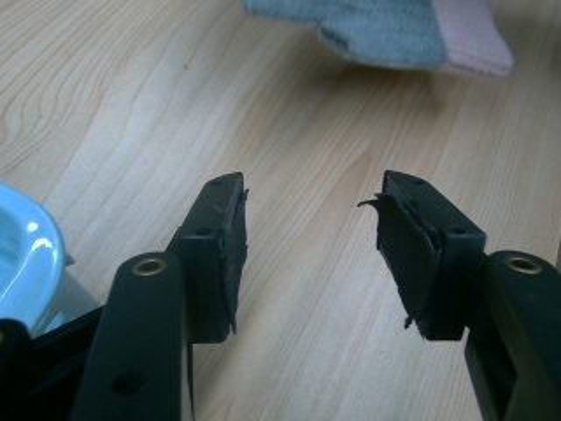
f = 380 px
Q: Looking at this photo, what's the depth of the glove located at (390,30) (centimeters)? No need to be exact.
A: Its depth is about 17 centimeters.
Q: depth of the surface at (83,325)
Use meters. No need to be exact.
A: It's about 0.07 meters away.
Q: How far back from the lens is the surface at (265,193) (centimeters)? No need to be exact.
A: Depth: 19 centimeters.
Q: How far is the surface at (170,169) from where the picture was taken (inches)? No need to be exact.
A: Around 7 inches.
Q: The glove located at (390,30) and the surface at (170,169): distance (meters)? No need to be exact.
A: About 0.12 meters.
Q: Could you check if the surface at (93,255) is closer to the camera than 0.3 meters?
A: yes
